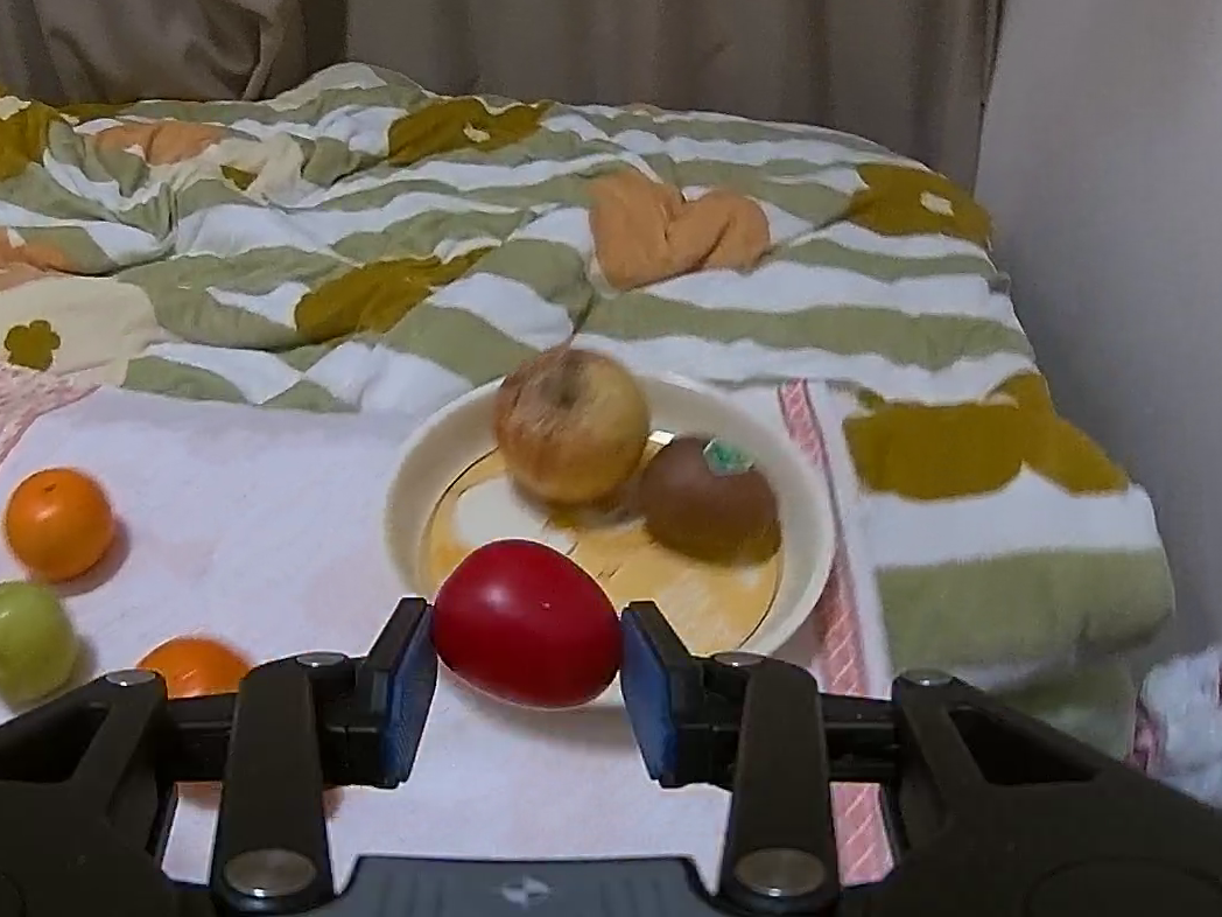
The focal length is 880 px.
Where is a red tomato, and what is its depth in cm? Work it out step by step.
Location: (525, 625)
Opposite edges: (493, 696), (567, 558)
Size in the image = √((567 − 493)² + (696 − 558)²) = 157 px
Actual size ≈ 2.6 cm
Distance from the camera = focal length × actual size ÷ size in the image = 880 × 2.6 ÷ 157 = 14.6 cm
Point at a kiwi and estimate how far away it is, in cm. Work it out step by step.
Location: (707, 504)
Opposite edges: (637, 499), (774, 499)
Size in the image = 774 − 637 = 137 px
Actual size ≈ 6.2 cm
Distance from the camera = focal length × actual size ÷ size in the image = 880 × 6.2 ÷ 137 = 39.8 cm
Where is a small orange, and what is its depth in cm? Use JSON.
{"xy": [58, 520], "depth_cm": 37.5}
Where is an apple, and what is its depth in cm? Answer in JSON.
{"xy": [20, 636], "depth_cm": 31.6}
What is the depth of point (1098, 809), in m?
0.056
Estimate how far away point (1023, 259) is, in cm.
111.5
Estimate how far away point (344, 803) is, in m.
0.307
